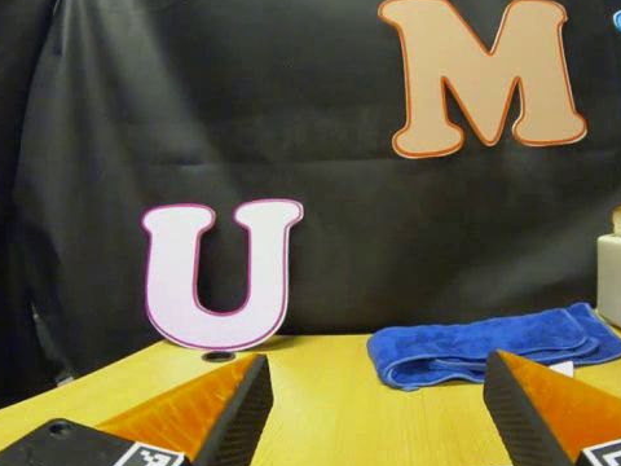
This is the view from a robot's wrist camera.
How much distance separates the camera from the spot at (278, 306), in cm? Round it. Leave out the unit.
68
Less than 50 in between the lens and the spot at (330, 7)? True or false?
true
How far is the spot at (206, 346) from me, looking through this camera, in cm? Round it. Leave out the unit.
67
